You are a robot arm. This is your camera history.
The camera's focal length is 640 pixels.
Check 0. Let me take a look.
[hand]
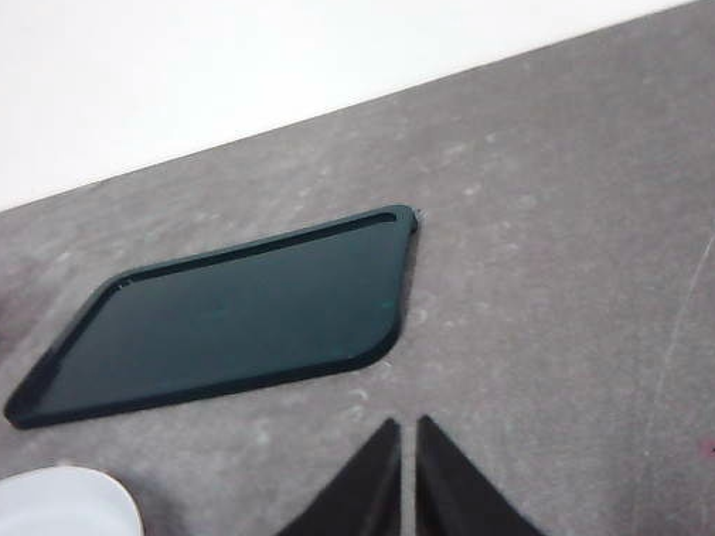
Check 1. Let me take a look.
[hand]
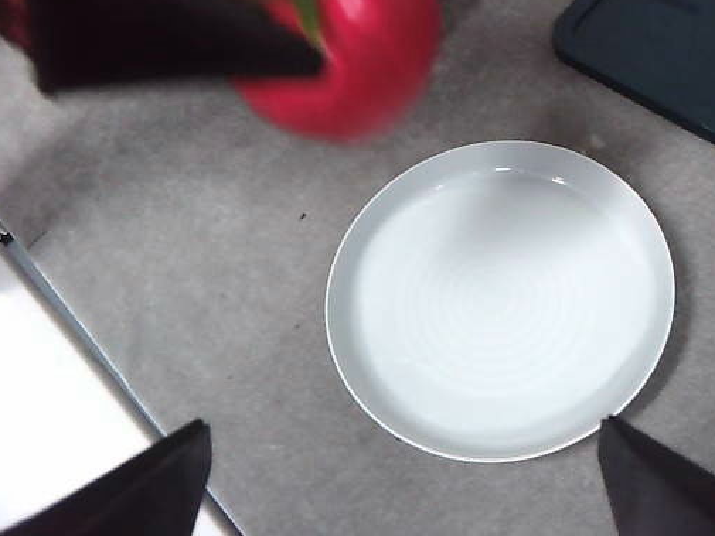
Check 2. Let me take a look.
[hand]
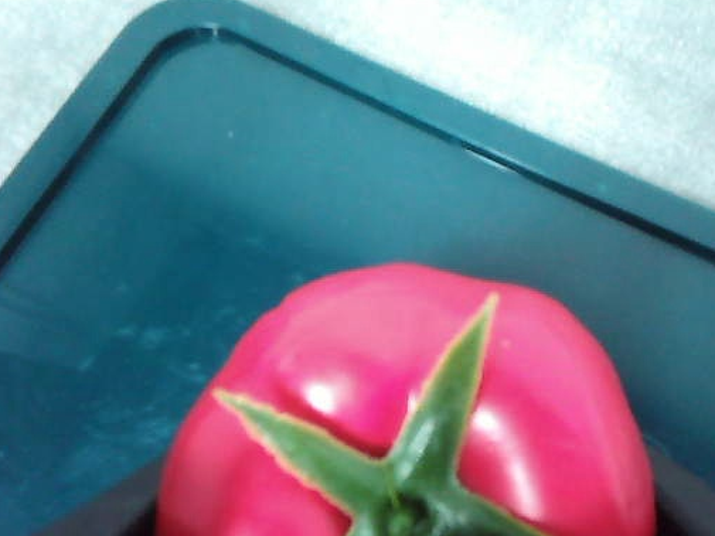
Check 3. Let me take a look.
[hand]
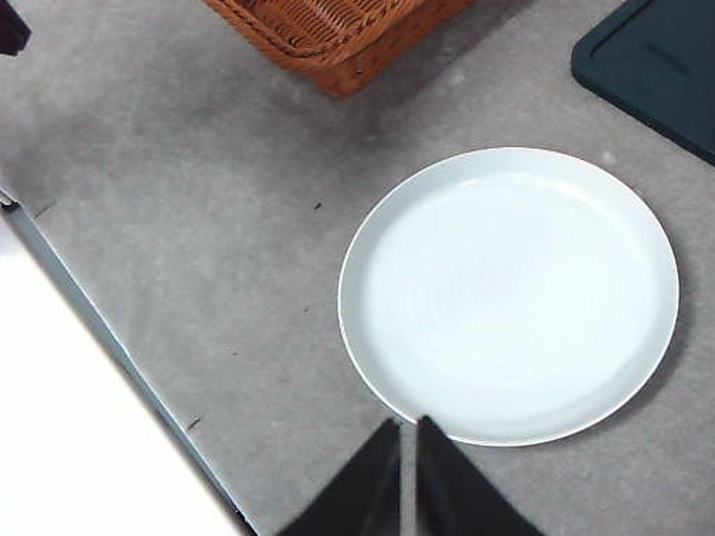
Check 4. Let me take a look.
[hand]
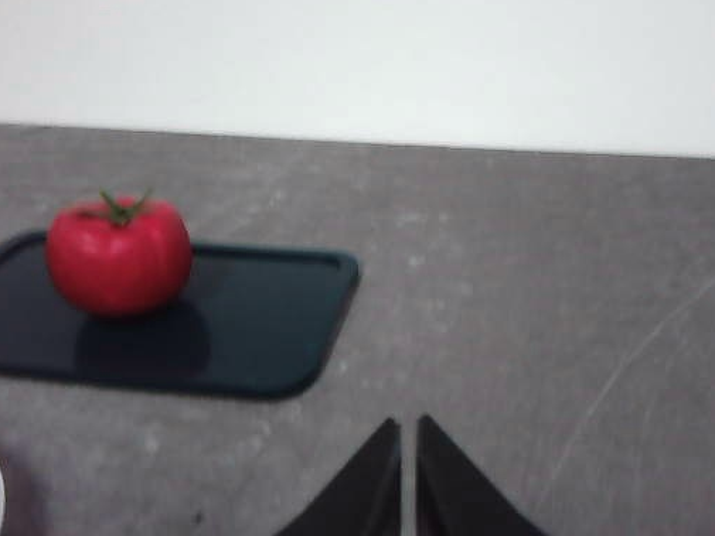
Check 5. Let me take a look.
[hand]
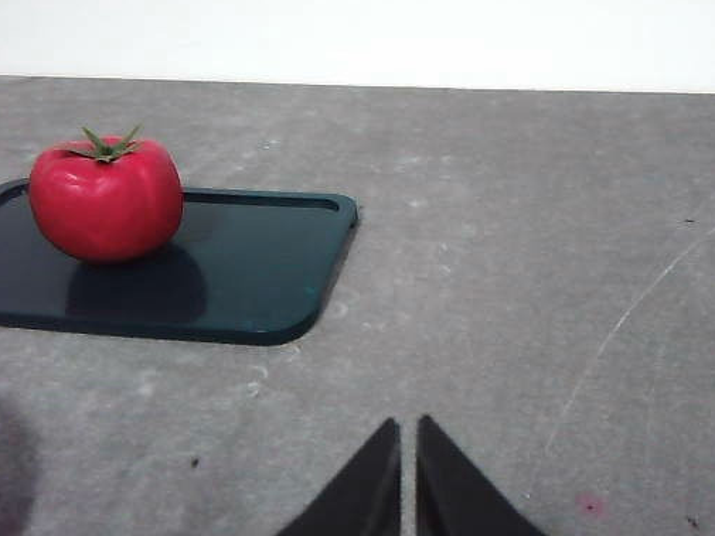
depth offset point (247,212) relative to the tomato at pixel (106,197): 9.0 centimeters.
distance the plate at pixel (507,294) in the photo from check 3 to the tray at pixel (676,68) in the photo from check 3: 19.4 centimeters.
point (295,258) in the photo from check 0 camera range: 46.2 centimeters.
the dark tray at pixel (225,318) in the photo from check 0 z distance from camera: 42.5 centimeters.
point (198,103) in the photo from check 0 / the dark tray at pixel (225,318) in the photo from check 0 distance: 40.7 centimeters.
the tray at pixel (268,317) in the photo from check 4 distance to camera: 41.0 centimeters.
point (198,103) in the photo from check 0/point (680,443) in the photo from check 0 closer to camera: Point (680,443) in the photo from check 0.
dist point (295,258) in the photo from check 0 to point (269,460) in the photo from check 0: 18.5 centimeters.
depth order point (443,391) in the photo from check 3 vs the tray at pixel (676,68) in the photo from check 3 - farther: The tray at pixel (676,68) in the photo from check 3.
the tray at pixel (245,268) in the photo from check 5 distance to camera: 38.9 centimeters.
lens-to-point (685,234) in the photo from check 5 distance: 40.8 centimeters.
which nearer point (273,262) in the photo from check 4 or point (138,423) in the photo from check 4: Point (138,423) in the photo from check 4.
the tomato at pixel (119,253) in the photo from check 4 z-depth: 37.7 centimeters.
